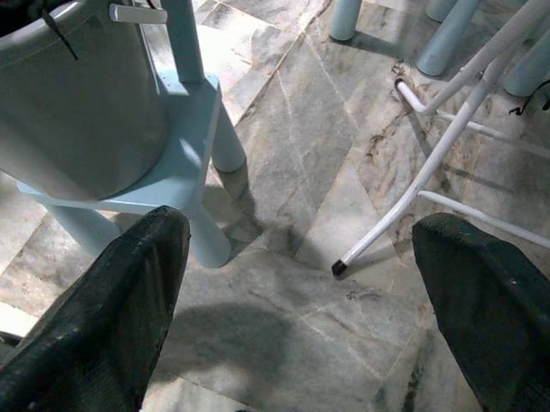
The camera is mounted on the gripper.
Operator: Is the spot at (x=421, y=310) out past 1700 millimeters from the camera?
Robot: no
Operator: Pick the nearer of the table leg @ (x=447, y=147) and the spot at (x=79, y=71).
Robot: Between the table leg @ (x=447, y=147) and the spot at (x=79, y=71), the one closer to the camera is the spot at (x=79, y=71).
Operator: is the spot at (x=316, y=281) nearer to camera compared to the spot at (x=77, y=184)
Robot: no
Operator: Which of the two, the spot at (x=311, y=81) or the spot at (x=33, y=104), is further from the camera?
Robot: Between the spot at (x=311, y=81) and the spot at (x=33, y=104), the greater distance from the camera belongs to the spot at (x=311, y=81).
